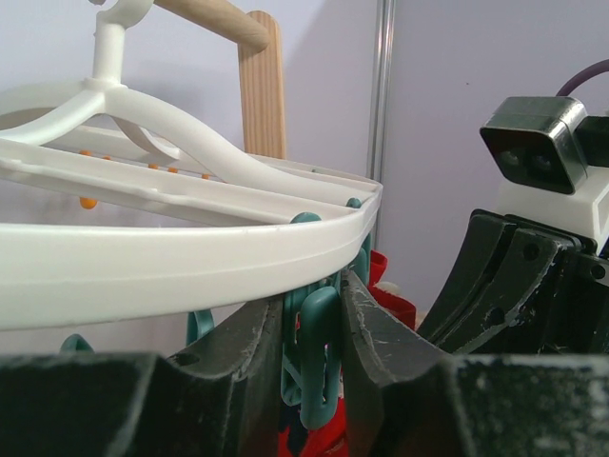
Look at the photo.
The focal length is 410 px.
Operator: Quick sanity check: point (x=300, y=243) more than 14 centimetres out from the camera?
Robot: No
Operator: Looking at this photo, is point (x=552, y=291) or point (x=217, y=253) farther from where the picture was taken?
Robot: Point (x=552, y=291) is the more distant one.
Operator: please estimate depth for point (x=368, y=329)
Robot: I'd estimate 9.0 centimetres.
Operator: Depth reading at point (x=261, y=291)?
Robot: Looks like 10.0 centimetres.
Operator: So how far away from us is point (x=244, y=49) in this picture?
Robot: 44.7 centimetres or so.
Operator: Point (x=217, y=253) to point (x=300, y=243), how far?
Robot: Close to 2.5 centimetres.
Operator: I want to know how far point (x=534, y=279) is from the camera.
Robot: About 17.2 centimetres.
